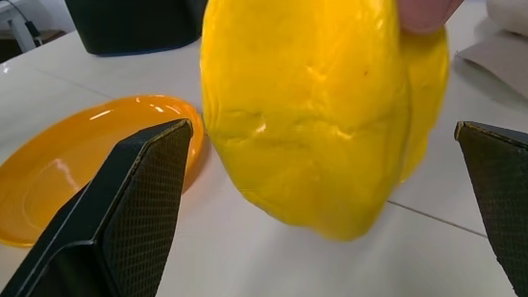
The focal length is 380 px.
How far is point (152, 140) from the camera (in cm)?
7.8
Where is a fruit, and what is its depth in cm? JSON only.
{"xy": [323, 98], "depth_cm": 8.1}
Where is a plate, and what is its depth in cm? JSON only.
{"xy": [60, 160], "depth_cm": 37.4}
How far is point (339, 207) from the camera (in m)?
0.090
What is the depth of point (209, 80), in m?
0.091
